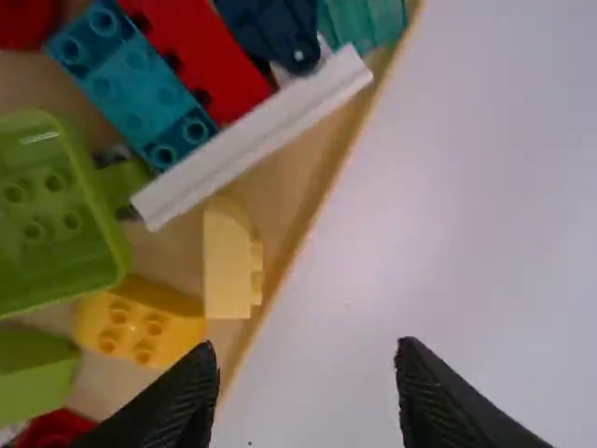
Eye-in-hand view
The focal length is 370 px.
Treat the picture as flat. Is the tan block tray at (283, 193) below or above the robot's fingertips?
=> above
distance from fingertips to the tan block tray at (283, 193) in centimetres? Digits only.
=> 9.6
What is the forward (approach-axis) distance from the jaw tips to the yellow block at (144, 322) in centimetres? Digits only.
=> 5.9
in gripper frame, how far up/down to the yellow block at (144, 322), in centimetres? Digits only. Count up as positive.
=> -3.9
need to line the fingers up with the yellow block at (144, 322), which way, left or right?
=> left
